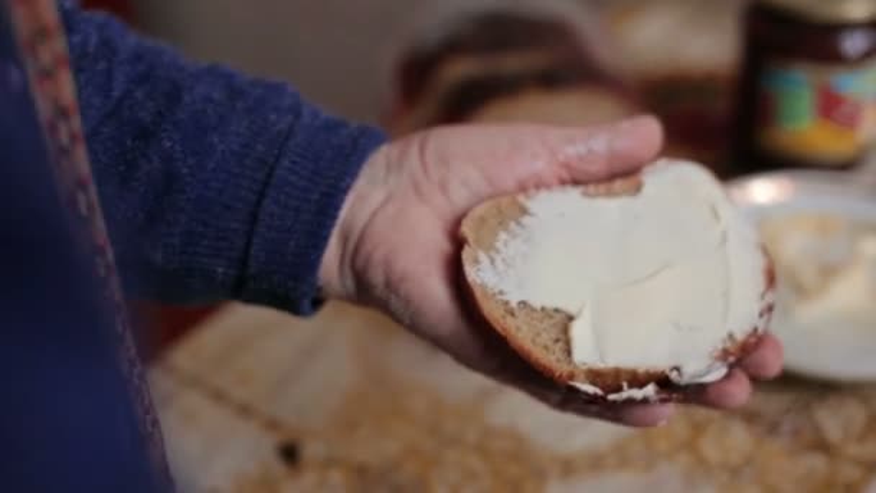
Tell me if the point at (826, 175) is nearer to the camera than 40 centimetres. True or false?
false

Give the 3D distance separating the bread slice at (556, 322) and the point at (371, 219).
87 millimetres

